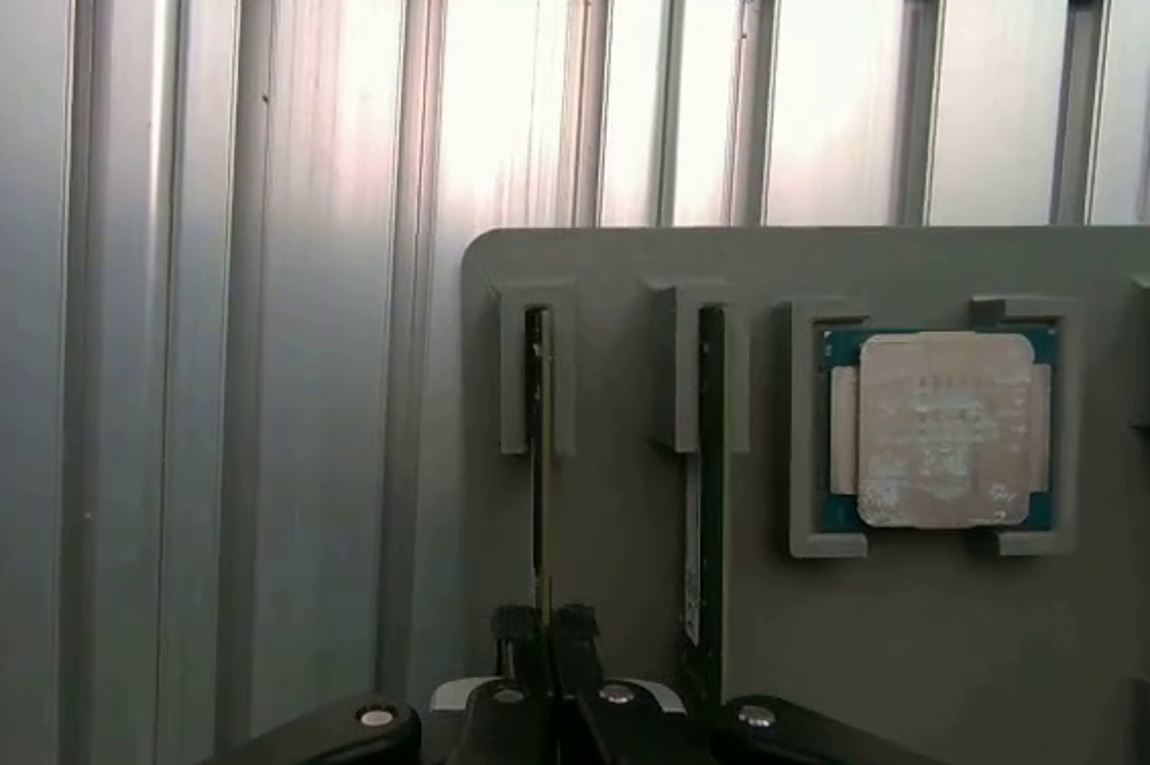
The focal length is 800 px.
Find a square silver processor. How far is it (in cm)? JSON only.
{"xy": [945, 426], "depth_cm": 17.5}
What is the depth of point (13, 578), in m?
0.197
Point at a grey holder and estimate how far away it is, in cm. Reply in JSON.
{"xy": [908, 670], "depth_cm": 19.0}
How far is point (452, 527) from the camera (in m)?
0.195
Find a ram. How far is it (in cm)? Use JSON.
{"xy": [542, 466], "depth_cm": 16.4}
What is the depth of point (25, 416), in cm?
19.5
